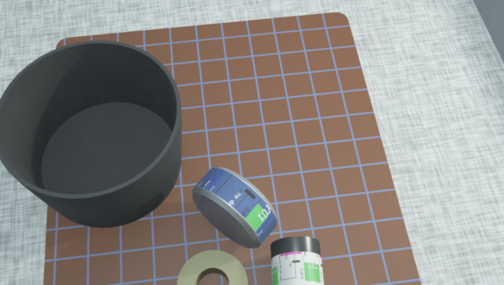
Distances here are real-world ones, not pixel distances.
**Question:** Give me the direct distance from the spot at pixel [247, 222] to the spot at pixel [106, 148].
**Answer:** around 20 cm

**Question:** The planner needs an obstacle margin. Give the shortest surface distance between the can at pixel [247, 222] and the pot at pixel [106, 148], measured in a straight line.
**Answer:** around 3 cm

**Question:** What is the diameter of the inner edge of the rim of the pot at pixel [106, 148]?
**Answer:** around 17 cm

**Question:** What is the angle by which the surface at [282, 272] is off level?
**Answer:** around 39 deg

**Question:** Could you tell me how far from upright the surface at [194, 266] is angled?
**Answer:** around 90 deg

